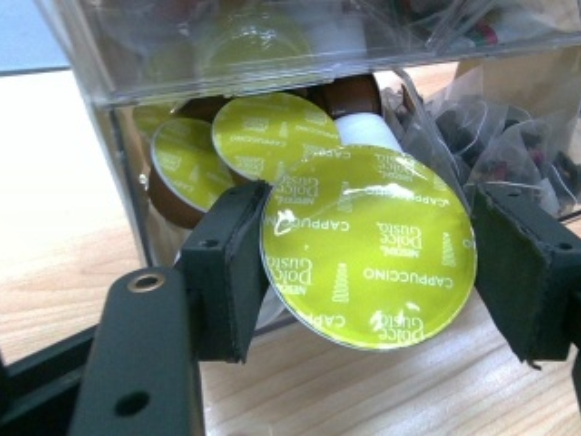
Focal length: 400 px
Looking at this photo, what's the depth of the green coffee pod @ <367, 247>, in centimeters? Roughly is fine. 9
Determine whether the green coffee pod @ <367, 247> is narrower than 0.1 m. yes
